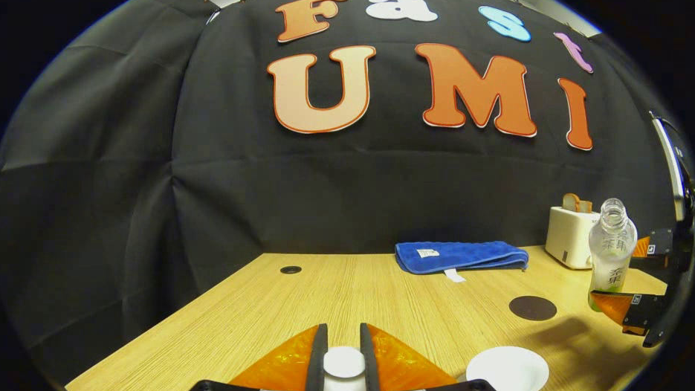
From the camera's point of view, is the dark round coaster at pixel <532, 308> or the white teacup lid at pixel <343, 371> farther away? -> the dark round coaster
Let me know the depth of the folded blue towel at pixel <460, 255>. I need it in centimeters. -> 55.6 centimeters
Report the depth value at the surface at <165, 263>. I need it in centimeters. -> 55.5 centimeters
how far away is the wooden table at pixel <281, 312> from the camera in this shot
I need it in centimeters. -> 34.6 centimeters
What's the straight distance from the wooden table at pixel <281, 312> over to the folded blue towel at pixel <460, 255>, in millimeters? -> 466 millimeters
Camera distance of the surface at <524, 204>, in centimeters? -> 58.9 centimeters
